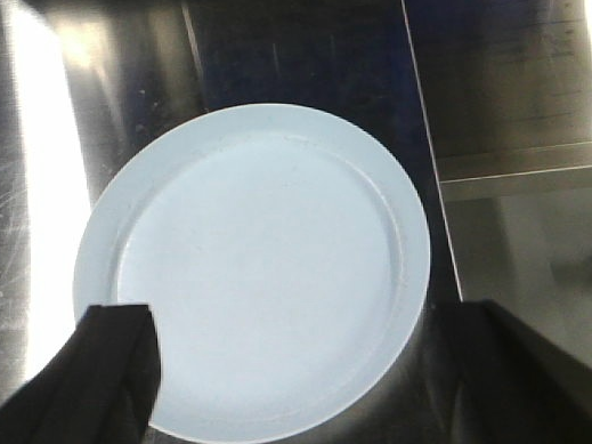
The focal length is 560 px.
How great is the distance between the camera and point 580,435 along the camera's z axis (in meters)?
0.08

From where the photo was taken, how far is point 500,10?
36.57 inches

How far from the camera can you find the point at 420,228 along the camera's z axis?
0.28 meters

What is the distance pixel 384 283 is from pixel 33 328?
0.612 ft

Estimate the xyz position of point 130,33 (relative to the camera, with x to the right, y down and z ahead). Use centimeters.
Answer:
(-12.1, -13.8, 40.7)

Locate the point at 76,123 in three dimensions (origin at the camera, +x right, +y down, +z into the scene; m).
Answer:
(-0.146, -0.065, 0.374)

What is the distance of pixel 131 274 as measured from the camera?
1.009ft

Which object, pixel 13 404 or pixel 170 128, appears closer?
pixel 13 404

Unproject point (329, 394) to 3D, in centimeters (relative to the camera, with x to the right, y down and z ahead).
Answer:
(1.5, 7.6, 25.9)

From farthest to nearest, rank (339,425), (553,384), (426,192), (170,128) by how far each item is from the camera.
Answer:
1. (170,128)
2. (426,192)
3. (339,425)
4. (553,384)

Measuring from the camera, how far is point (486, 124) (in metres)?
0.82

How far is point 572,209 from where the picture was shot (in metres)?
1.14

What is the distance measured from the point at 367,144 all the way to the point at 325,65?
0.08 metres

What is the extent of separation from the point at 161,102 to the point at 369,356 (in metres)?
0.21

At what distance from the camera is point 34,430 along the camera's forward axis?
77 millimetres

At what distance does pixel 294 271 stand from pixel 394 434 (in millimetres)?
88

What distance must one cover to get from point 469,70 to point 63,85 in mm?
666

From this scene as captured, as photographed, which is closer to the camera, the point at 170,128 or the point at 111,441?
the point at 111,441

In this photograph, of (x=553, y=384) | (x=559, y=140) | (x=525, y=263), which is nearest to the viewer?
(x=553, y=384)

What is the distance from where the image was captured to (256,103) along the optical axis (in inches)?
14.14

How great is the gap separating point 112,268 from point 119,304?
0.02m

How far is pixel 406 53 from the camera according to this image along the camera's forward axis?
361mm

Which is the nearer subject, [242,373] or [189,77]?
[242,373]
